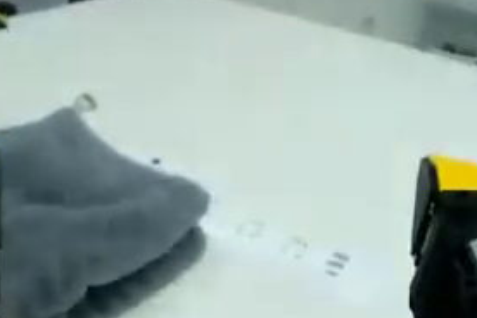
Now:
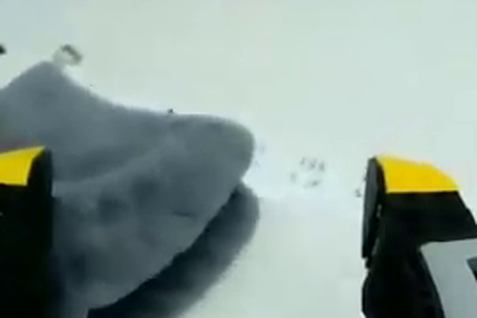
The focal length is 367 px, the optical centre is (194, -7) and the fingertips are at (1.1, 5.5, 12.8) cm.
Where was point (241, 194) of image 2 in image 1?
[192, 243]
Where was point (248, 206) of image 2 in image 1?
[197, 254]
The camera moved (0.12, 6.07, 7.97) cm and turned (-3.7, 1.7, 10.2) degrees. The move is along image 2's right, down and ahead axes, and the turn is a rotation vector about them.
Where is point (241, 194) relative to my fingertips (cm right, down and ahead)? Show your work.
Match in image 1: (192, 243)
Lens distortion: too large to triangulate
Depth by eye ~ 18.8 cm
Right of the camera ~ 2.7 cm
Down from the camera ~ 11.6 cm
From the fingertips = (right, down, depth) - fingertips = (2.7, 11.6, 18.8) - (1.1, 5.5, 12.8) = (1.6, 6.1, 6.0) cm
Between the fingers? no
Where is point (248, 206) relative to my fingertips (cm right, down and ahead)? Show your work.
Match in image 1: (197, 254)
Lens distortion: too large to triangulate
Depth by eye ~ 17.9 cm
Right of the camera ~ 3.0 cm
Down from the camera ~ 11.9 cm
From the fingertips = (right, down, depth) - fingertips = (3.0, 11.9, 17.9) - (1.1, 5.5, 12.8) = (1.9, 6.4, 5.1) cm
Between the fingers? no
